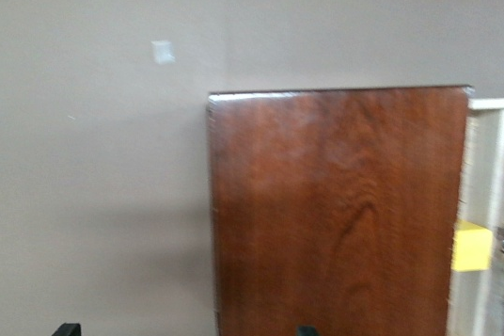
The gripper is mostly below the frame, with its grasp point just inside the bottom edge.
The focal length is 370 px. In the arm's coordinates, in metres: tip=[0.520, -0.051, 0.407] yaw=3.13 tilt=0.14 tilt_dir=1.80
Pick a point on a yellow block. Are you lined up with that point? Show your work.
Yellow block: pixel (471, 238)
Where the gripper would land: (196, 177)
Error right in the image: about 0.329 m
Error up in the image: about -0.054 m
Image right, in the arm's axes = (cos(yaw), sin(yaw)) = (cos(3.13), sin(3.13)) = (-1.000, 0.012)
Image up, in the arm's axes = (-sin(yaw), cos(yaw)) = (-0.012, -1.000)
Move = error right * image right + error up * image up = 0.329 * (-1.000, 0.012) + (-0.054) * (-0.012, -1.000) = (-0.328, 0.058) m
Target = tip + move = (0.520, -0.051) + (-0.328, 0.058) = (0.192, 0.007) m
Length of the move = sqrt((-0.328)^2 + 0.058^2) = 0.333 m
Lined up (within 0.02 m)? 0.333 >= 0.02, so no
